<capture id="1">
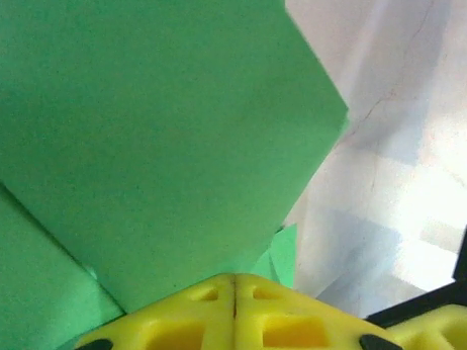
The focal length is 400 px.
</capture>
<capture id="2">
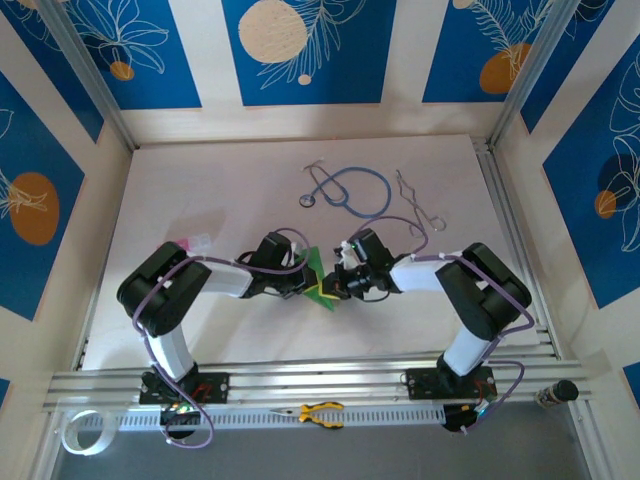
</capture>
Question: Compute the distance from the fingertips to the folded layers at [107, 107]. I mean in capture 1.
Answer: 5.8 cm

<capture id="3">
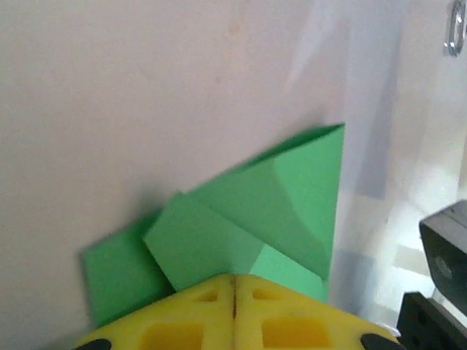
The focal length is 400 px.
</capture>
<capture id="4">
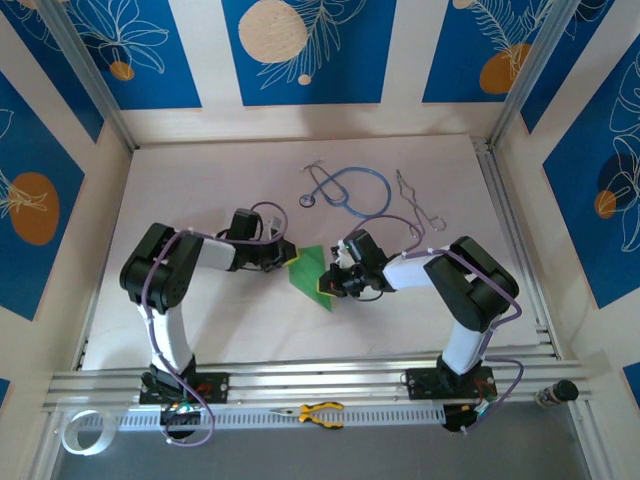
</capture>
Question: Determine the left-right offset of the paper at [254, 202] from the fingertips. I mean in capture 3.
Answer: 0.5 cm right

